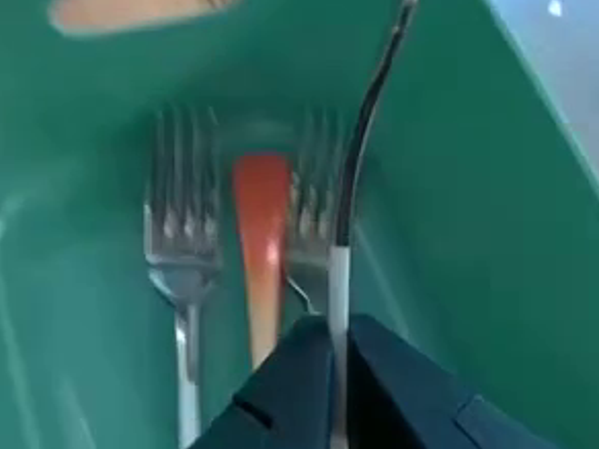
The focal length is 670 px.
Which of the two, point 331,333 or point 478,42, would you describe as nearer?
point 331,333

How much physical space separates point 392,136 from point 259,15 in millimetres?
53

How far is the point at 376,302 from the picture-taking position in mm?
205

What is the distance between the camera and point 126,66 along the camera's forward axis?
0.172 m

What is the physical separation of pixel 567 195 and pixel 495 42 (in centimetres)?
4.0

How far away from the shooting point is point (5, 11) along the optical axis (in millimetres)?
141

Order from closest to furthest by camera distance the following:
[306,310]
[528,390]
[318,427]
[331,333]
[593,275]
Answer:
[318,427] → [331,333] → [593,275] → [528,390] → [306,310]

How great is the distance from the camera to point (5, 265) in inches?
7.32

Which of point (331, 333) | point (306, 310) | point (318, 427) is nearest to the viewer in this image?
point (318, 427)

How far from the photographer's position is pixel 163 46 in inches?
6.74

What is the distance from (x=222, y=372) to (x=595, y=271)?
0.330 feet

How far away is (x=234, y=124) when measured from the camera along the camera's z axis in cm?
20.8

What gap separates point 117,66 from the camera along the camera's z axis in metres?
0.171

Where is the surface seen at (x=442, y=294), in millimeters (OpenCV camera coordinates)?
(42, 21, 198)

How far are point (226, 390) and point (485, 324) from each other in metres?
0.074

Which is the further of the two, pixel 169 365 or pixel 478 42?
pixel 169 365

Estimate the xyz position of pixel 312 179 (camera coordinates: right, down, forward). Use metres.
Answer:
(0.004, -0.014, 0.207)

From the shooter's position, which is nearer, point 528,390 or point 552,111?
point 552,111

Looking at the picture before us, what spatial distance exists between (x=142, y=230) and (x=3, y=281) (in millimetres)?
42

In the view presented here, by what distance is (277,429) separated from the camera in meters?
0.067

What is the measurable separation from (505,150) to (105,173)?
0.115 m

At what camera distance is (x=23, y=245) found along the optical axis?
7.47 inches

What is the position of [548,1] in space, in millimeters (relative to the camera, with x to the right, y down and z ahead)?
(509, -458, 1386)
